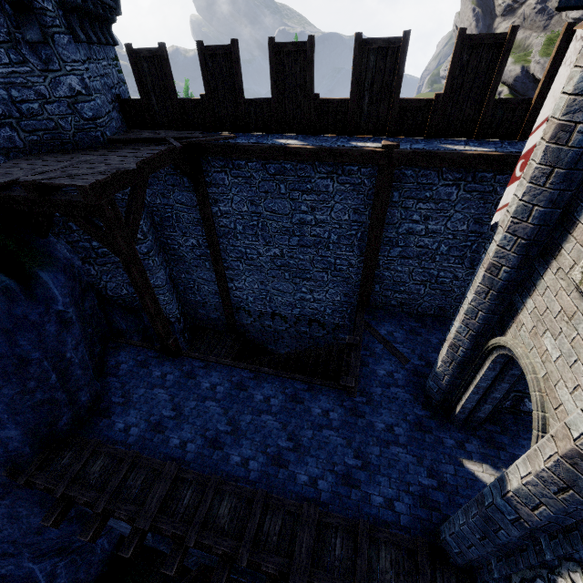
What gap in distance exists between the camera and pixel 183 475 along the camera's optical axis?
6.08 metres

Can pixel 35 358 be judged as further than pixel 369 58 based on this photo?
No

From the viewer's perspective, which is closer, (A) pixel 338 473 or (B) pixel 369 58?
(A) pixel 338 473

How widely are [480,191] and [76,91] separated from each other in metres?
9.45

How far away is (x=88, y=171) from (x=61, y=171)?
63 cm

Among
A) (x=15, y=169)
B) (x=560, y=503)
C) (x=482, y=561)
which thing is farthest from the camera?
(x=15, y=169)

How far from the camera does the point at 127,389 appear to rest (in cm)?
774

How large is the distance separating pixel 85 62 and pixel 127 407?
817 centimetres

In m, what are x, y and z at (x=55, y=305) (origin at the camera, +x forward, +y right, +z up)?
(6.29, -5.10, -0.30)

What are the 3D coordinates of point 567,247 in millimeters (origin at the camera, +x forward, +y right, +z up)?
(3775, 3569, 572)

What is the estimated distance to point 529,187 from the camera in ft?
12.8

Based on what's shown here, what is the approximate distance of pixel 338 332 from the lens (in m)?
11.1

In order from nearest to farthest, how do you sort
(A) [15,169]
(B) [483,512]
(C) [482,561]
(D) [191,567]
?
(B) [483,512] → (C) [482,561] → (A) [15,169] → (D) [191,567]

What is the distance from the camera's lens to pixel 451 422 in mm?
6754

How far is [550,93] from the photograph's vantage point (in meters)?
4.25

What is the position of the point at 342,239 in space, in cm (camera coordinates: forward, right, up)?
(856, 151, 154)

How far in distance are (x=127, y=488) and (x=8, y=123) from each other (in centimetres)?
832

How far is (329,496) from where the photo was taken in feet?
18.9

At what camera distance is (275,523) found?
5457 millimetres

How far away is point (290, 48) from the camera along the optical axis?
6.86m

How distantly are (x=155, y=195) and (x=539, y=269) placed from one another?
387 inches

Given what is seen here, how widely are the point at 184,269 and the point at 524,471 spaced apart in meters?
10.7
